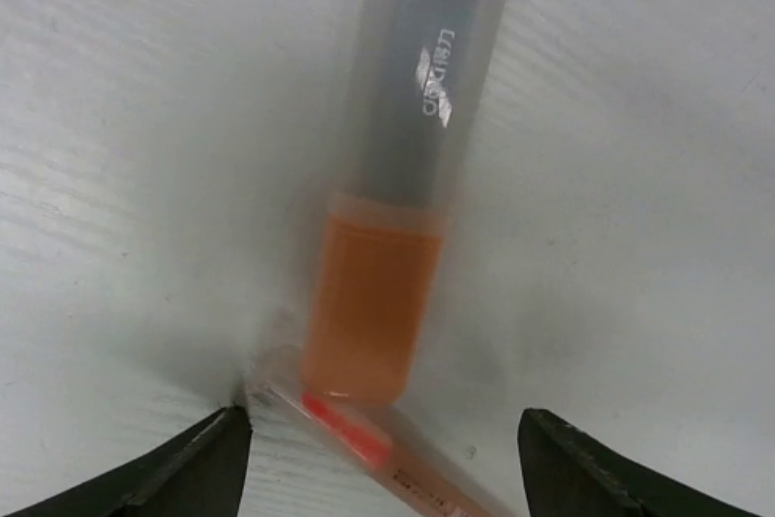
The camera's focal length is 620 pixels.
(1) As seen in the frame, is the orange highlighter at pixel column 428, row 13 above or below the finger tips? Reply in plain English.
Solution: In the frame, the orange highlighter at pixel column 428, row 13 is above the finger tips.
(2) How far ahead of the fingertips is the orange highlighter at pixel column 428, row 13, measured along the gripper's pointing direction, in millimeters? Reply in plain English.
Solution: Along the gripper's pointing direction, the orange highlighter at pixel column 428, row 13 lies ahead of the fingertips by 34 mm.
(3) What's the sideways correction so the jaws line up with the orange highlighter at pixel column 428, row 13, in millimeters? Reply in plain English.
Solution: The arm's lateral step to align the jaws with the orange highlighter at pixel column 428, row 13 is 8 mm right.
